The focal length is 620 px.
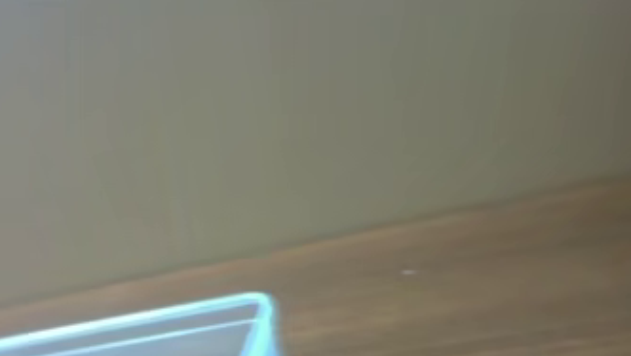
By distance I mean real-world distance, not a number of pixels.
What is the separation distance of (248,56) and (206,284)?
0.229 metres

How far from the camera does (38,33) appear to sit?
0.623 metres

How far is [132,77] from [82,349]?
313mm

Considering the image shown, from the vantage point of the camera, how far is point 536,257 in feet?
1.585

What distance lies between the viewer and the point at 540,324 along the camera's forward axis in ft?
1.313

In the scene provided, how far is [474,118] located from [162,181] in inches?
12.68

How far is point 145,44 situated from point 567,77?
0.390 m

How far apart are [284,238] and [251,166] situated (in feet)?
0.279

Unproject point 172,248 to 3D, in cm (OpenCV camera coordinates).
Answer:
(-15.4, 7.8, 68.7)

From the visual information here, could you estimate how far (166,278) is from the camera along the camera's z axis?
2.221ft

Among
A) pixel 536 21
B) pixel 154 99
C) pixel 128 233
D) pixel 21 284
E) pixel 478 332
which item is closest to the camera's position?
pixel 478 332

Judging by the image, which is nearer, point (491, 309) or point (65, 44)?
point (491, 309)

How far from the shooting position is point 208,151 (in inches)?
25.06

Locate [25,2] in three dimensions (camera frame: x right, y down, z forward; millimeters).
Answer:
(-263, -158, 614)

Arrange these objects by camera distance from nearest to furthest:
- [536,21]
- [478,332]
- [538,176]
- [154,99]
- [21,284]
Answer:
[478,332] < [536,21] < [538,176] < [154,99] < [21,284]

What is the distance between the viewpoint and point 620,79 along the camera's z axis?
0.539 metres

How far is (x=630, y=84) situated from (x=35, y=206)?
0.615 m

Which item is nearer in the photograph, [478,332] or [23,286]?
[478,332]

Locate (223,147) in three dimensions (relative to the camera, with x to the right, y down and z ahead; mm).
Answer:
(-89, -29, 632)

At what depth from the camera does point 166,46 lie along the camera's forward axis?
604 mm

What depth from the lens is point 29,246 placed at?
717mm

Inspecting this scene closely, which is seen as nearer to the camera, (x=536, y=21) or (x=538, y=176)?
(x=536, y=21)

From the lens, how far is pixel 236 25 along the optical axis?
58.5 cm
